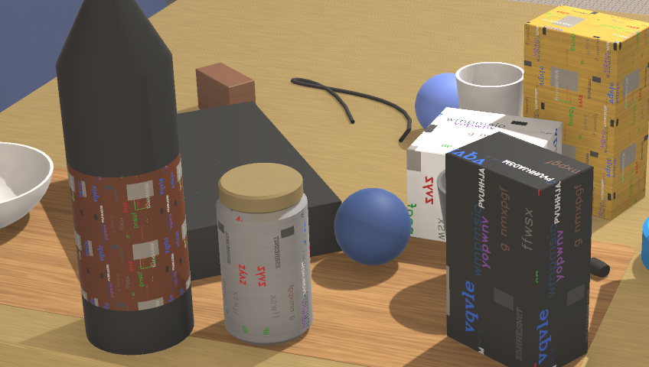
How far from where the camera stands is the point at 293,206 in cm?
127.8

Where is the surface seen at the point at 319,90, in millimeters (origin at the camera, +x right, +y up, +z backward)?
(-5, 102, -1809)

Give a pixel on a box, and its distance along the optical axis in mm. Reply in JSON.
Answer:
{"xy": [518, 251], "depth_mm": 1223}

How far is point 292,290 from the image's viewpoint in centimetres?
129.8

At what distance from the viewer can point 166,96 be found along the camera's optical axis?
124.5 centimetres

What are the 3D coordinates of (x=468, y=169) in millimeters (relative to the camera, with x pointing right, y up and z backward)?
(108, 11, -1237)

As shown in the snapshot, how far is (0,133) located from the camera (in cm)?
173.4

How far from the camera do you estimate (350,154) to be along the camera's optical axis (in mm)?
1650

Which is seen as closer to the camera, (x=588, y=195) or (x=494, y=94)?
(x=588, y=195)

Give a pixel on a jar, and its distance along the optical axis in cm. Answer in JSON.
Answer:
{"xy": [264, 253], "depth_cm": 127.5}

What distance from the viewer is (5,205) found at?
4.840ft

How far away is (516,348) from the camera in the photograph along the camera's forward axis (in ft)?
4.126

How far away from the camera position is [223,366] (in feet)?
4.236

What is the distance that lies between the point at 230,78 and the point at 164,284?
47.2 cm

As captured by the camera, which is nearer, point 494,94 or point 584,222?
point 584,222

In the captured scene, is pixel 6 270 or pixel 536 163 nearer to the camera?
pixel 536 163

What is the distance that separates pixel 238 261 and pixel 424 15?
804 mm

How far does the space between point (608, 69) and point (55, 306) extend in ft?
1.693

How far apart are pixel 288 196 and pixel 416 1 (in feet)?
2.786
